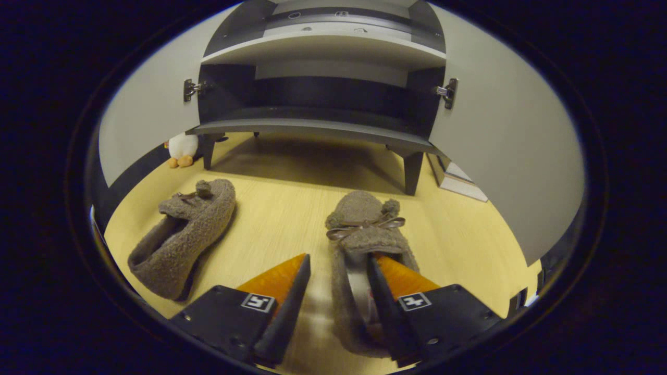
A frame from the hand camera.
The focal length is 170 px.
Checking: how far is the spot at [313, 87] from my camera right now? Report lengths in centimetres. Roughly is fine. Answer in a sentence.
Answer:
The camera depth at the spot at [313, 87] is 41 centimeters.
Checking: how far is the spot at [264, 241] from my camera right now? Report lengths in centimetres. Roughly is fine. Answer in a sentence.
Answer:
The camera depth at the spot at [264, 241] is 19 centimeters.
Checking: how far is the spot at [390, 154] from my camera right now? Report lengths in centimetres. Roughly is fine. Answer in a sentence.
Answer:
The camera depth at the spot at [390, 154] is 46 centimeters.
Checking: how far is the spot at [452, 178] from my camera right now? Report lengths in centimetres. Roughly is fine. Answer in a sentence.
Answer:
The camera depth at the spot at [452, 178] is 32 centimeters.
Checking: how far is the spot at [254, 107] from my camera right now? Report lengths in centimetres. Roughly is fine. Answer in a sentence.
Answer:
The camera depth at the spot at [254, 107] is 39 centimeters.
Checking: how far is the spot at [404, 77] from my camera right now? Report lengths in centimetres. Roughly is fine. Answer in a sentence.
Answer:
The camera depth at the spot at [404, 77] is 35 centimeters.
